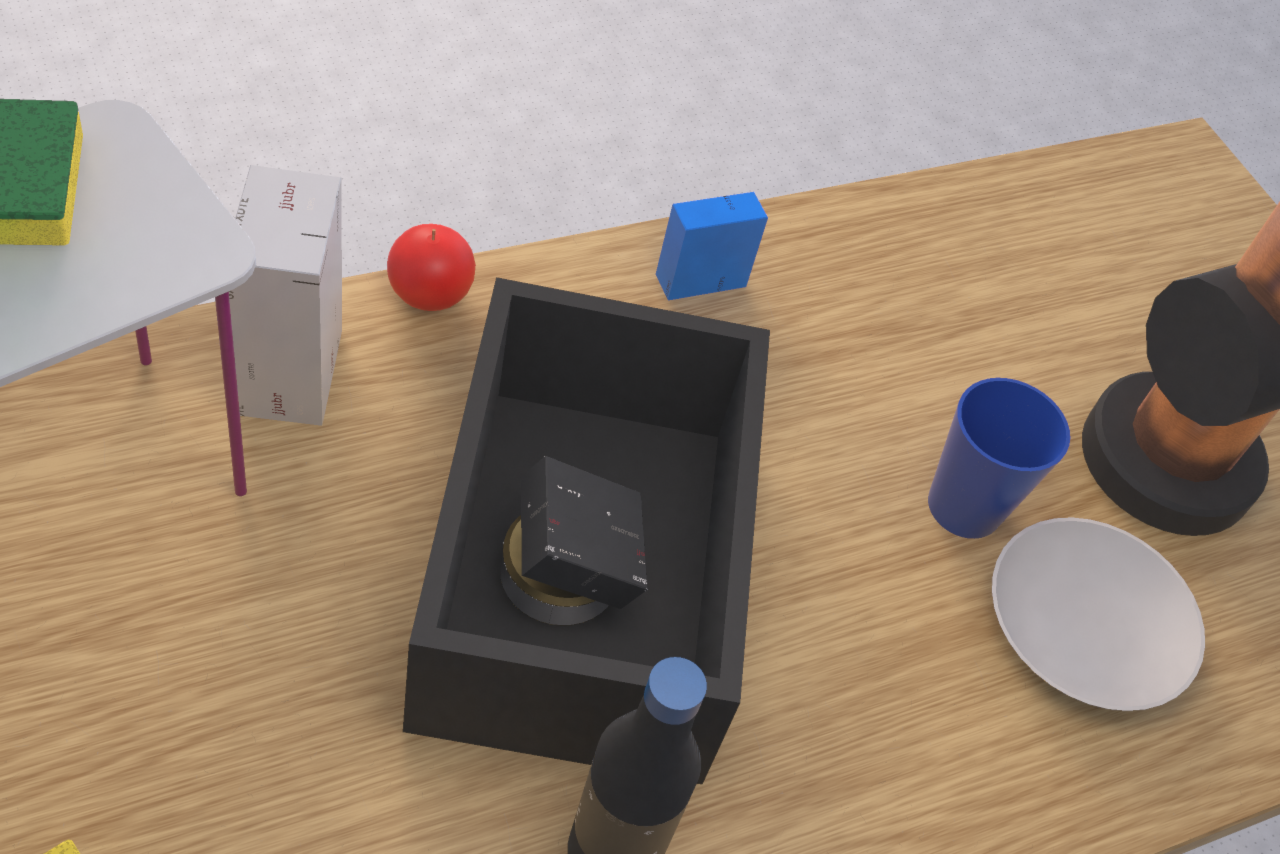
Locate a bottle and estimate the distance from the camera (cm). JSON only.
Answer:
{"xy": [643, 768], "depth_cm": 80.8}

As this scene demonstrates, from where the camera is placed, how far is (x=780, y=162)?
2732 mm

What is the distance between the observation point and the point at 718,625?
0.951 m

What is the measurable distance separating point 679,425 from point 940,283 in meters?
0.303

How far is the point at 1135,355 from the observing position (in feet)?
4.226

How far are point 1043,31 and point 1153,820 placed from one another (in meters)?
2.396

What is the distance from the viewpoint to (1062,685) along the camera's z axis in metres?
1.057

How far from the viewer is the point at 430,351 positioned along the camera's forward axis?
1170mm

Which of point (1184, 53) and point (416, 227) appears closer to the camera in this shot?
point (416, 227)

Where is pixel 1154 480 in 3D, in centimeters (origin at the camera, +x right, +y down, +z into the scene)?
(39.9, 4.2, 116.0)

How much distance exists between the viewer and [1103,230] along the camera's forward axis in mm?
1379

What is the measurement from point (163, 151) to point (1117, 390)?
75.3cm

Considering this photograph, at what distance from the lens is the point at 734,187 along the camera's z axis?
2.673 meters

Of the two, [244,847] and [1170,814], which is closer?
[244,847]

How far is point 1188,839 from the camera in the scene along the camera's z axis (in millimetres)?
1019

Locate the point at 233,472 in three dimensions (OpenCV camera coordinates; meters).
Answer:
(-0.284, 0.032, 1.043)

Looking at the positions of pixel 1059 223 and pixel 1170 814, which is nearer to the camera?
pixel 1170 814

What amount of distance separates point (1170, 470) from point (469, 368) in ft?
1.810
